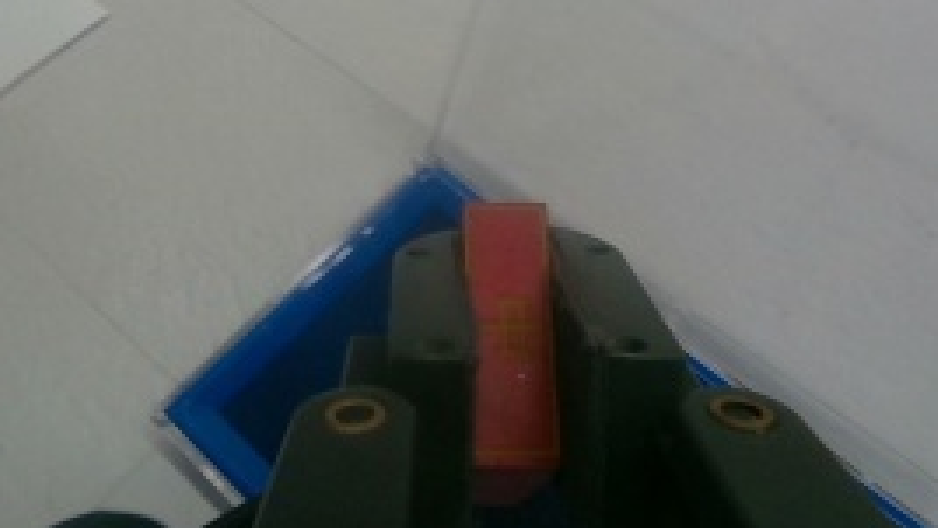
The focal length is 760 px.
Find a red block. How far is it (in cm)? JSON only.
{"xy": [509, 257], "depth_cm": 10.1}
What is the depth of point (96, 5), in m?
0.230
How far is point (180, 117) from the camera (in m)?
0.211
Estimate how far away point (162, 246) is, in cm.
19.3
